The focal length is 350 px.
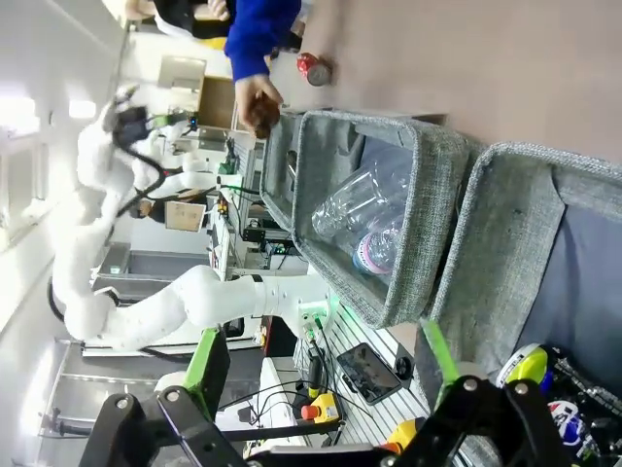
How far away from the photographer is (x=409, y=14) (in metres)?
0.45

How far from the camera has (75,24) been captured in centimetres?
247.8

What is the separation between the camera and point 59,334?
3.02 metres

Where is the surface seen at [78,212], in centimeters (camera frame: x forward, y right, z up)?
(358.6, -280.8, 32.5)

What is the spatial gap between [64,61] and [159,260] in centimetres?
363.1

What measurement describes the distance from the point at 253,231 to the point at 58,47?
2.58 m

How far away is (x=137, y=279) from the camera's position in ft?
15.62

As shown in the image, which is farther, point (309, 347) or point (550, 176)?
point (309, 347)

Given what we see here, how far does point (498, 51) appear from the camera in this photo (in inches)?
11.89

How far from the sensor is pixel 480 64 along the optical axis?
32.8cm

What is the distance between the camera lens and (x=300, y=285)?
3.138ft

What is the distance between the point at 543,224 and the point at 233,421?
3.762 ft

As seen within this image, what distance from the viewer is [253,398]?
3.759 ft

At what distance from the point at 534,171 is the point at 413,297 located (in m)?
0.17

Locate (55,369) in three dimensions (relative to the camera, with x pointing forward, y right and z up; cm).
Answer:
(280.6, -266.1, -134.4)

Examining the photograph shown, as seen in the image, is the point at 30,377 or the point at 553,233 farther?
the point at 30,377

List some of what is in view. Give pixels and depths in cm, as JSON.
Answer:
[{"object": "can", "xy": [566, 422], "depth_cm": 17.6}]

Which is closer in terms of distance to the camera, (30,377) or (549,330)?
(549,330)
